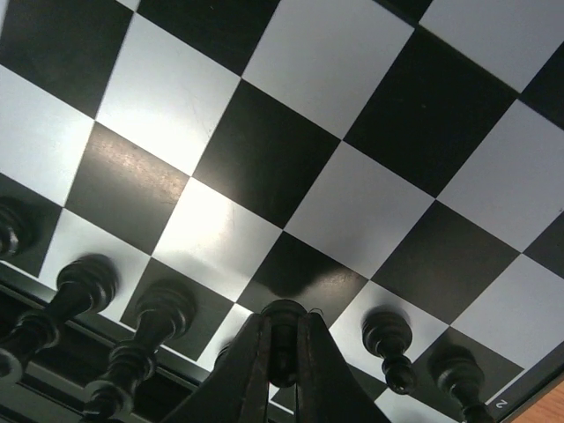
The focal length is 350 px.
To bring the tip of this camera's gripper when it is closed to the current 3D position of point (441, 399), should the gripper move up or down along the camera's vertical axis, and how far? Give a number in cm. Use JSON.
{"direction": "down", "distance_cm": 3.4}

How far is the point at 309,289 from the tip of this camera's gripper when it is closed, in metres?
0.020

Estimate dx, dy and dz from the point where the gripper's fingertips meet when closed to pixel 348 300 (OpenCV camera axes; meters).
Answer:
(0.020, -0.005, 0.016)

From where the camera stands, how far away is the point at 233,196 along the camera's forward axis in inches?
4.04

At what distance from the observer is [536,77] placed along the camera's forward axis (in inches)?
3.34

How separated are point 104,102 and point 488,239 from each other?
117 millimetres

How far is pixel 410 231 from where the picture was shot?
10.1 centimetres

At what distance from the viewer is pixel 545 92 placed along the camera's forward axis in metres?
0.086

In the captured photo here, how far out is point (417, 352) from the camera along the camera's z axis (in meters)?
0.116

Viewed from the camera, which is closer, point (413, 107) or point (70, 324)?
point (413, 107)

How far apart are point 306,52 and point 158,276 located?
8.3cm

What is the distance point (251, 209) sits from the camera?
103mm

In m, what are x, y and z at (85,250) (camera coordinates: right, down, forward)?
(-0.066, 0.013, 0.114)

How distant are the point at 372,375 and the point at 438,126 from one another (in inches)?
3.43

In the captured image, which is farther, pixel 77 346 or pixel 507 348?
pixel 77 346

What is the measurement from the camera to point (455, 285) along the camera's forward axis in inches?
4.18

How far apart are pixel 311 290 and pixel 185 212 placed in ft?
0.153

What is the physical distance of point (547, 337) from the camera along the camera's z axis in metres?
0.110

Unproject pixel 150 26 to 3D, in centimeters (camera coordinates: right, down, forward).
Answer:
(-3.4, -4.8, 8.9)

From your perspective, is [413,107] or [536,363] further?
[536,363]

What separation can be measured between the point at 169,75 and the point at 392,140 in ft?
0.205

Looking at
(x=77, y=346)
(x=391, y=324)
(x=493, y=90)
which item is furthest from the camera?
(x=77, y=346)

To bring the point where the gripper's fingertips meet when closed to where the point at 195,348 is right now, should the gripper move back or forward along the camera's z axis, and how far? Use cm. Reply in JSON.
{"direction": "forward", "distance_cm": 2.9}

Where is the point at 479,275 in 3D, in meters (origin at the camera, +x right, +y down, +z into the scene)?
(0.060, 0.020, 0.104)

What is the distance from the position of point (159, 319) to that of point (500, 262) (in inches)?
4.15

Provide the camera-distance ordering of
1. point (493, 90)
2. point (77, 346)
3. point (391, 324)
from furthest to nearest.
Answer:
point (77, 346) > point (391, 324) > point (493, 90)

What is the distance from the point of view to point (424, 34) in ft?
0.274
